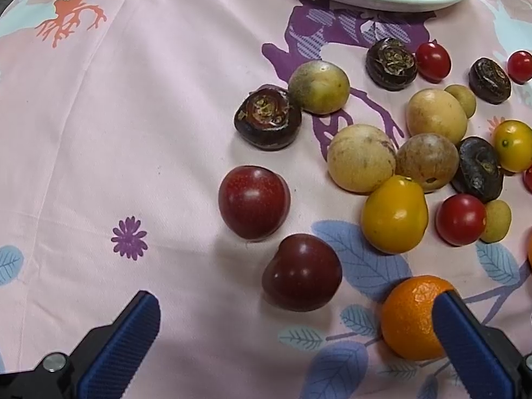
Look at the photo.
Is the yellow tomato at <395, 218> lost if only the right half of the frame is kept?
No
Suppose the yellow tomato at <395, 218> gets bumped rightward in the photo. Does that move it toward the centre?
No
